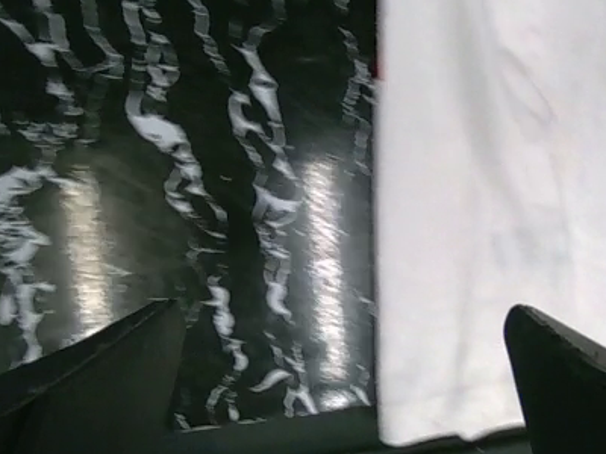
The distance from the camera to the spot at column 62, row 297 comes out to 33 cm.
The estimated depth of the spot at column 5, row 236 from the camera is 33 cm.
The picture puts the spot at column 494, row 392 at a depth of 37 cm.
